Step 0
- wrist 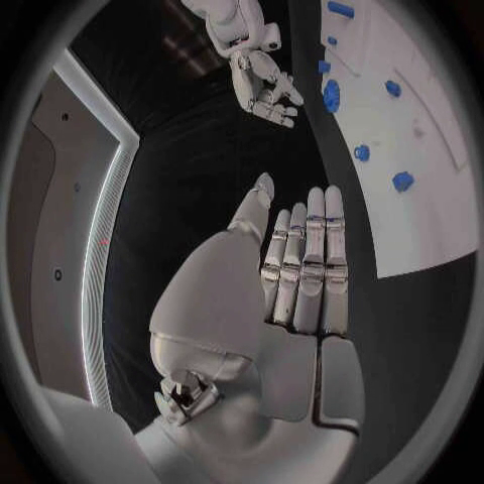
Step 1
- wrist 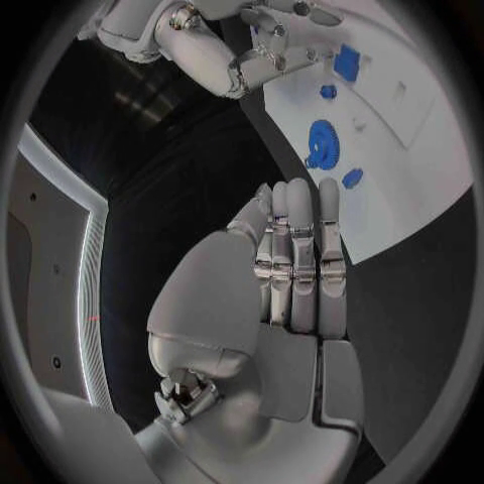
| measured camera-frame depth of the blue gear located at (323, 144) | 14.7 cm |
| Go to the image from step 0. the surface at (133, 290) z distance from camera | 68.9 cm |
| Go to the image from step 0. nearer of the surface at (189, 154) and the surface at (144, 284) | the surface at (144, 284) |
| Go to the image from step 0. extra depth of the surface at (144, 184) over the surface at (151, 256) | 20.6 cm |
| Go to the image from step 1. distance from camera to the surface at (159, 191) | 98.7 cm |
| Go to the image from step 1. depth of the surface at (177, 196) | 91.9 cm |
